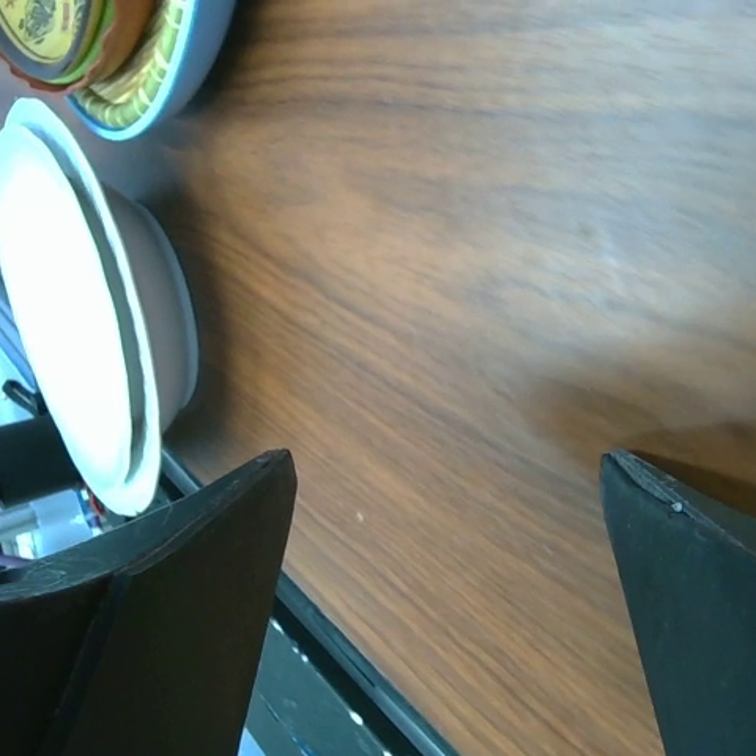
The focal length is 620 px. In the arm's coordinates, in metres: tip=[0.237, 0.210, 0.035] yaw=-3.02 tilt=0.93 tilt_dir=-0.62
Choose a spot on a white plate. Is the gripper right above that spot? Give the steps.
White plate: pixel (79, 300)
Spot straight below the gripper: (522, 430)
Error right in the picture ~ -0.237 m
Error up in the picture ~ 0.013 m
Picture right, in the arm's axes = (cos(yaw), sin(yaw)) = (cos(-3.02), sin(-3.02)) = (-0.993, -0.121)
Picture up, in the arm's axes = (-sin(yaw), cos(yaw)) = (0.121, -0.993)
Move = error right * picture right + error up * picture up = -0.237 * (-0.993, -0.121) + 0.013 * (0.121, -0.993) = (0.237, 0.016) m
Target = tip + move = (0.237, 0.210) + (0.237, 0.016) = (0.474, 0.226) m
Distance to move = sqrt(0.237**2 + 0.016**2) = 0.238 m
Lined up (within 0.02 m)? 0.238 >= 0.02, so no
